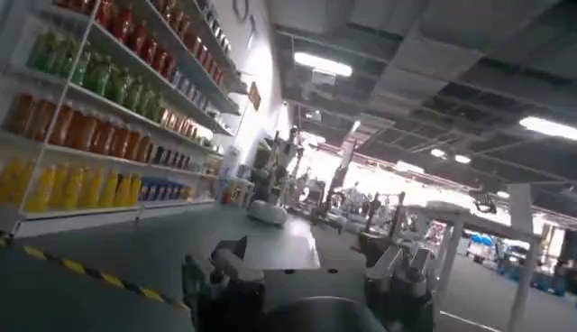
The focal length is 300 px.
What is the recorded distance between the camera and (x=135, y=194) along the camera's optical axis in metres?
2.448

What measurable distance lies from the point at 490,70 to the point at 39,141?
214.50 inches

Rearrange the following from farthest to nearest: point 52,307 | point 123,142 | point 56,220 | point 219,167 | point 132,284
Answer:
1. point 219,167
2. point 123,142
3. point 56,220
4. point 132,284
5. point 52,307

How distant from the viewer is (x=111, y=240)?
1.780 meters

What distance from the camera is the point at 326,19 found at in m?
5.199

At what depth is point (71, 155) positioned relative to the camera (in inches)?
66.63

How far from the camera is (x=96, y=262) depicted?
4.588 ft

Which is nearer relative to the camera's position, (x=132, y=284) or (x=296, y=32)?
(x=132, y=284)

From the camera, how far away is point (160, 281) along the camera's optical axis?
1393 millimetres

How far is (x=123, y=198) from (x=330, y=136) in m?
6.516

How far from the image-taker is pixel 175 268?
161.6 centimetres

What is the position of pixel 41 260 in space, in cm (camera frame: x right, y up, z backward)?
(-106.5, -37.4, -125.2)

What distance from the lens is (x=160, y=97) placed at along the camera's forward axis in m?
2.460

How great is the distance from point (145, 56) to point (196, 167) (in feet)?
6.867

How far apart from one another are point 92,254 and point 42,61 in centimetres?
100.5

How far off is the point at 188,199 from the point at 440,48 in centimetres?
393.1

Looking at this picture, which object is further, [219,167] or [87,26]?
[219,167]

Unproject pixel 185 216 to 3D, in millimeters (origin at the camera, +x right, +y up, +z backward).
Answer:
(-1200, -505, -3345)

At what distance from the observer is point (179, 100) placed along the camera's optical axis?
2768 mm

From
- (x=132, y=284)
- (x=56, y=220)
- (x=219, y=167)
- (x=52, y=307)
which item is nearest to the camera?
(x=52, y=307)

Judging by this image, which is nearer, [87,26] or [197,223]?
[87,26]

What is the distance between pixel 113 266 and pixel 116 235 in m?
0.584

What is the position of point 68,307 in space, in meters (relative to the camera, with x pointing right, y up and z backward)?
(-0.734, -0.442, -0.966)
